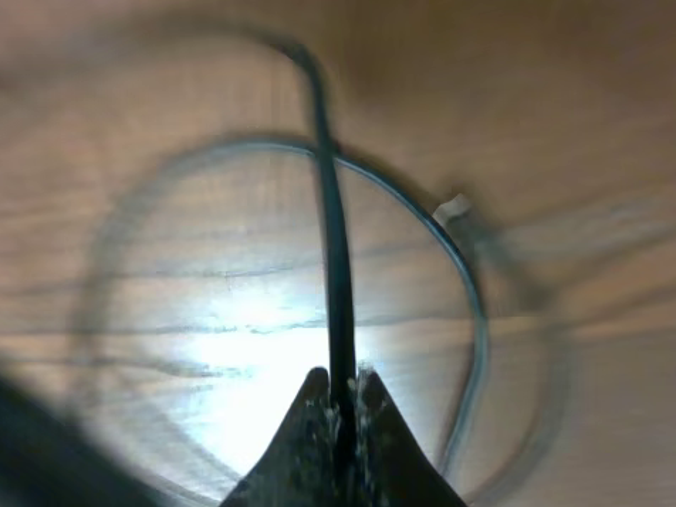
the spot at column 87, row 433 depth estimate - 202 mm
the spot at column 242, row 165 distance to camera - 167 mm
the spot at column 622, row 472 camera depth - 204 mm
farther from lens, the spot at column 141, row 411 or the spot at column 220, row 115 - the spot at column 141, row 411
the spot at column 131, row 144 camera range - 165 mm
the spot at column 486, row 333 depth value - 186 mm
